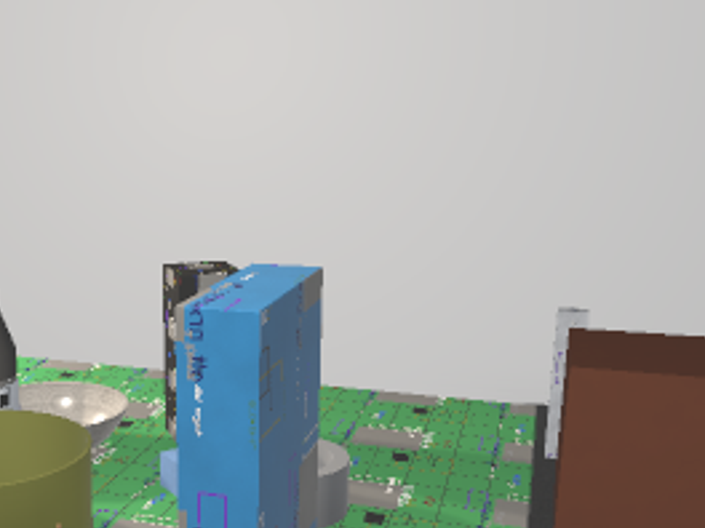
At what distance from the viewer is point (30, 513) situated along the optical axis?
2.082ft

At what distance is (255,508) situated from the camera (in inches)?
23.67

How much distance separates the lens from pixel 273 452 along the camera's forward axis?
628mm

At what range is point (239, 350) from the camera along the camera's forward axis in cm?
58.6

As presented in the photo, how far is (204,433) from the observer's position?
0.600 metres

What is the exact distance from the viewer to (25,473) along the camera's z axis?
77.8 centimetres

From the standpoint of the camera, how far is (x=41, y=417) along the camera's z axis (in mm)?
767
